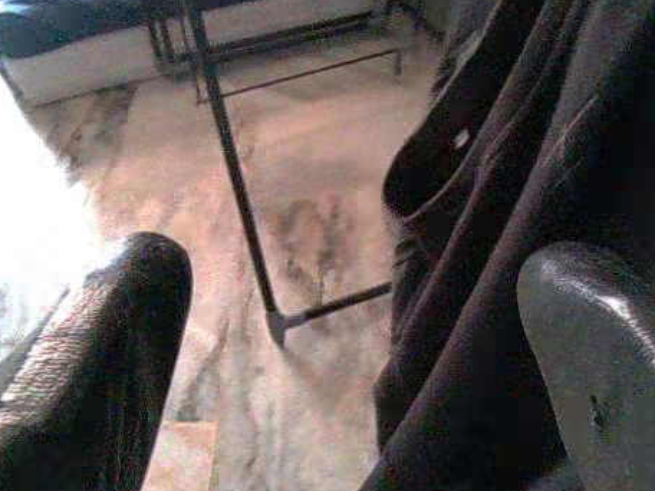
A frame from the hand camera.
i need the depth for the point at (223, 276)
Give it in mm.
=> Approximately 997 mm.
how far the point at (252, 399) from the point at (125, 470)
Give it in mm.
=> Somewhere around 815 mm.
How much distance separates the camera from the point at (252, 399)? Give it in mm.
=> It's about 855 mm away.
Q: distance between the point at (99, 198) and the point at (134, 343)? Give it in mm.
=> approx 1132 mm
The point at (99, 198) — depth? Give it in mm.
=> Roughly 1121 mm from the viewpoint.
Range to the point at (134, 343)? Give it in mm.
=> 72 mm or so.
Tell me the distance from the viewpoint to the point at (2, 72). Give it in mm.
=> About 1334 mm from the camera.
